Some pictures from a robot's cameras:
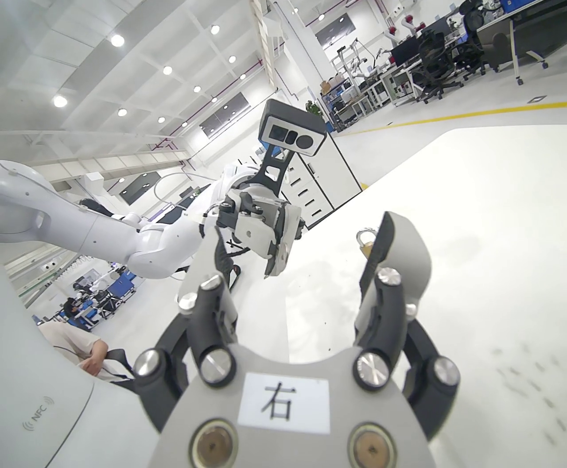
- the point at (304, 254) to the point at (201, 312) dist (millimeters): 490
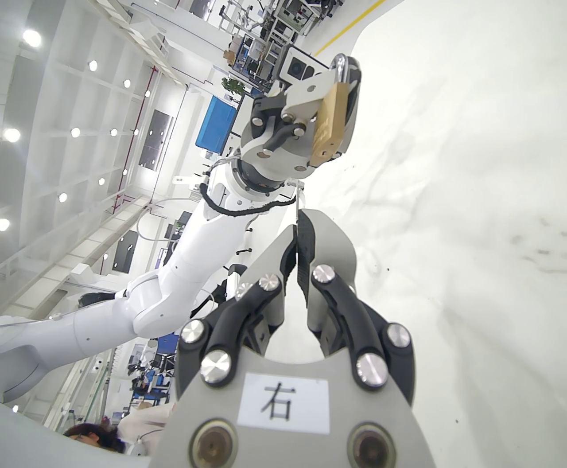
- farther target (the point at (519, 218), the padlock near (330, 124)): point at (519, 218)
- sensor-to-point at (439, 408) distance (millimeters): 174
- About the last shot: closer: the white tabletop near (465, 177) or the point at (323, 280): point at (323, 280)
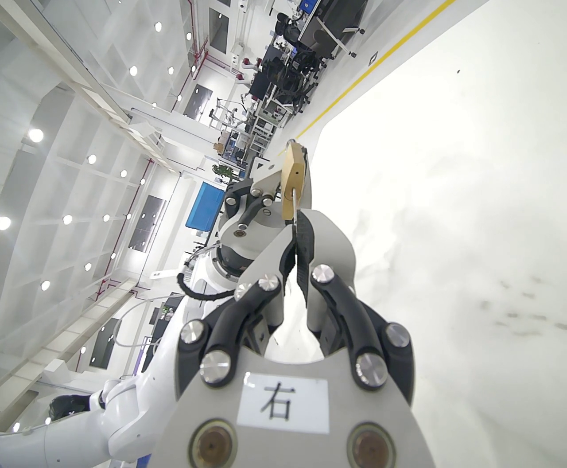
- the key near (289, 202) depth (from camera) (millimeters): 149
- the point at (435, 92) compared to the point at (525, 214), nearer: point at (525, 214)
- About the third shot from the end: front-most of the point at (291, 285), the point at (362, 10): point at (291, 285)
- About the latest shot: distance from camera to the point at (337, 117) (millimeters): 545
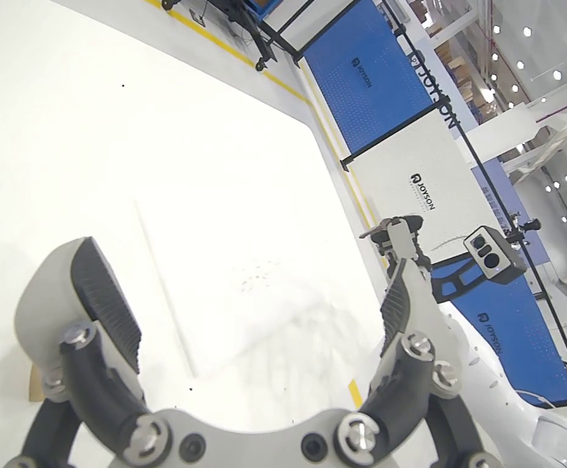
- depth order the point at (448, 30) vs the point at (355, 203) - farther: point at (448, 30)
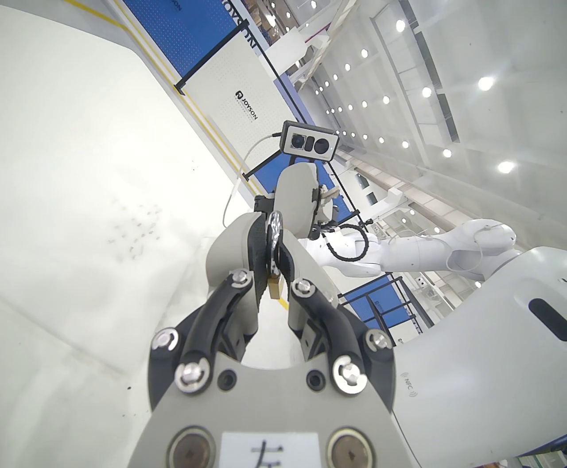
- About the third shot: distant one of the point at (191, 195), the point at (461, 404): point at (191, 195)
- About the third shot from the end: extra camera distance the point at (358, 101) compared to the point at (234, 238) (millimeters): 262
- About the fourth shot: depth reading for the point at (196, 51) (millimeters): 1877
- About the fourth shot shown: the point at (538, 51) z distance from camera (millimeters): 4746
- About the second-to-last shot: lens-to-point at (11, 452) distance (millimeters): 148
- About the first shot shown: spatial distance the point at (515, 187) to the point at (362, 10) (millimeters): 7255
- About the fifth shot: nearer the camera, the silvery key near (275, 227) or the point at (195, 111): silvery key near (275, 227)
